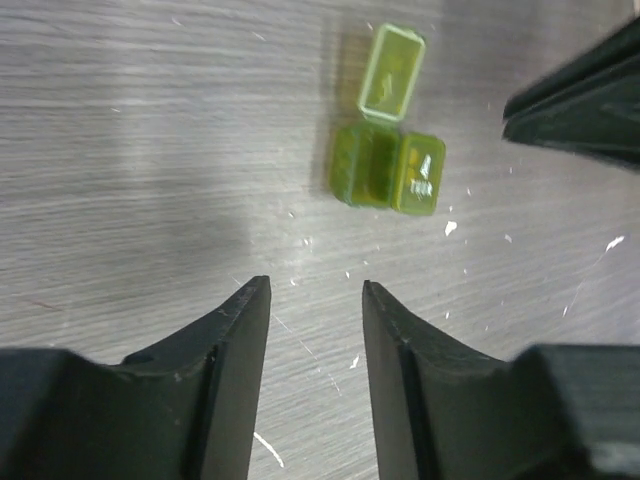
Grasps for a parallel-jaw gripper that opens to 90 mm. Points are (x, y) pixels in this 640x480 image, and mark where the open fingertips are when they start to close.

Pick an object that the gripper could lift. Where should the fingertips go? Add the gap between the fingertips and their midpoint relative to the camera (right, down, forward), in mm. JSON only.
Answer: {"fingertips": [[304, 73], [423, 104]], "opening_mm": 75, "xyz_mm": [25, -76, 198]}

